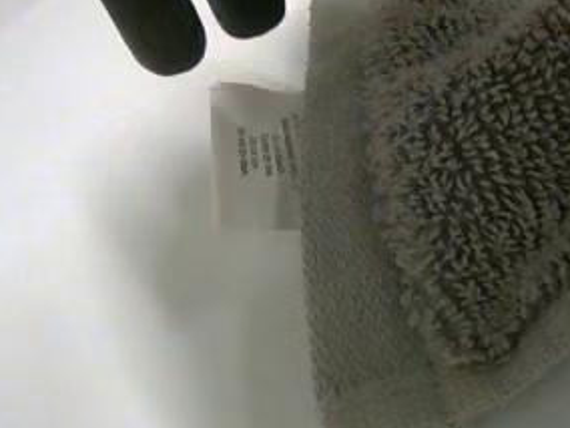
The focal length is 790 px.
Prompt: Next: depth of the spot at pixel (13, 378) minus depth of the spot at pixel (149, 406). Answer in cm. Just the number.
Response: 2.9

Prompt: Let me check the distance from the spot at pixel (255, 274) to the spot at pixel (7, 47). Answer in cm. Just the number.
Response: 24.4

Prompt: Depth of the spot at pixel (7, 47) from the viewer, in cm? Just the number.
Response: 34.7

Prompt: Between the spot at pixel (149, 406) and the spot at pixel (261, 228), what's the distance, in cm? Just the number.
Response: 3.7

Prompt: How much distance separates the camera from the spot at pixel (261, 228), in cm? Just the number.
Response: 15.4

Prompt: Quick one: depth of the spot at pixel (263, 71), in cm? Just the number.
Response: 19.4

Prompt: Between the spot at pixel (105, 300) and the spot at pixel (255, 274), which is nearer the lens?
Response: spot at pixel (255, 274)

Prompt: distance the spot at pixel (13, 378) and the spot at pixel (105, 300)
Answer in cm. Just the number.
Response: 2.2

